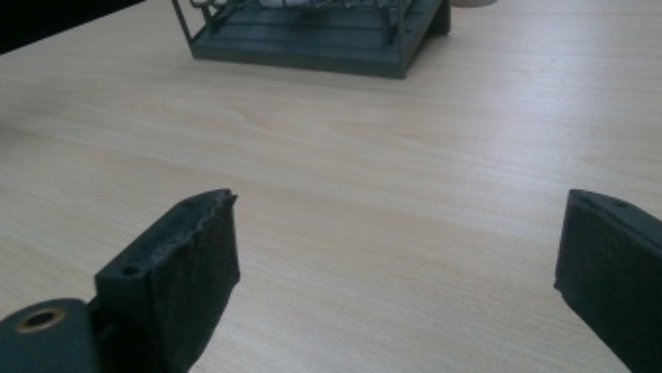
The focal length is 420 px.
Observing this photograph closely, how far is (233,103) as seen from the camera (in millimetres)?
322

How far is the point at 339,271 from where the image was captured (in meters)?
0.178

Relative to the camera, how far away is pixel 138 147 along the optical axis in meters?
0.292

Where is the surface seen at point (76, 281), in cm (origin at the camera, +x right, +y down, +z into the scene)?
(-11.7, 4.4, 20.1)

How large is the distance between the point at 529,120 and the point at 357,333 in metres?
0.166

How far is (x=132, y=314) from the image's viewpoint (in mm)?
63

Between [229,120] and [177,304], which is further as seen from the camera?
[229,120]

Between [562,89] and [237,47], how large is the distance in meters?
0.273

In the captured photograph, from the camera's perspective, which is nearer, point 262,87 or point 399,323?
point 399,323

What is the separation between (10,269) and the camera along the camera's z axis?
216 millimetres

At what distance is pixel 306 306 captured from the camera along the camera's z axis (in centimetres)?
16.7

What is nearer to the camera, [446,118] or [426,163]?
[426,163]

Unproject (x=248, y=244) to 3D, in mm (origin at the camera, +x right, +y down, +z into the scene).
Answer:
(-38, 27, 200)

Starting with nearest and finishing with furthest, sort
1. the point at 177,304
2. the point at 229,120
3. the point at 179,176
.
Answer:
the point at 177,304
the point at 179,176
the point at 229,120

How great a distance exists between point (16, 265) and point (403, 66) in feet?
0.851

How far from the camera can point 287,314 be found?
0.166 metres

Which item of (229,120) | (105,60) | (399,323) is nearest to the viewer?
(399,323)

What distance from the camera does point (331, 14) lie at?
1.184ft

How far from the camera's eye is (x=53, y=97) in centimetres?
39.3

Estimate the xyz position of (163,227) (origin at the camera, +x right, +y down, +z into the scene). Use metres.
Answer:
(-0.029, 0.007, 0.076)

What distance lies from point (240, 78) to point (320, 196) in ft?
0.608

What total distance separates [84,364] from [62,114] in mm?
371

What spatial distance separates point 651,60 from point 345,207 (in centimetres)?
24.1
